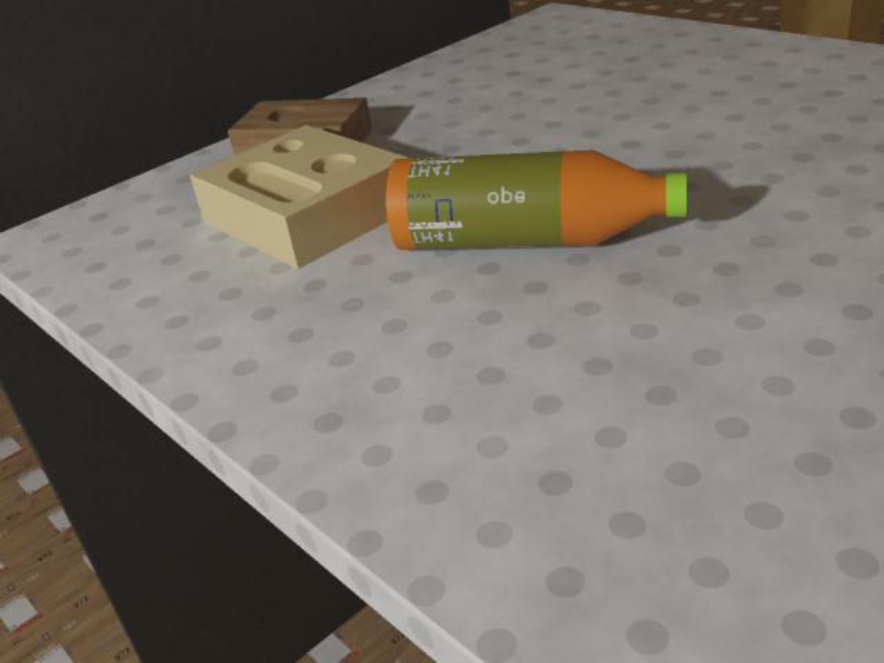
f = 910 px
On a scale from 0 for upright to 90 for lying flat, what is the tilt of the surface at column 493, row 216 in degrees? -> 9°
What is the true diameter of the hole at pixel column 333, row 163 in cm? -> 3.7 cm
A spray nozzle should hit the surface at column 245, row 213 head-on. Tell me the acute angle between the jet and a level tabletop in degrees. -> 0°
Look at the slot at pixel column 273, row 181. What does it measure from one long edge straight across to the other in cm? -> 3.8 cm
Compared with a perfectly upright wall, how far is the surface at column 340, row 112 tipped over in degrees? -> 89°
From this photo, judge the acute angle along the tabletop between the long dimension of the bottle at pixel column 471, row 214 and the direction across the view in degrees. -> 11°
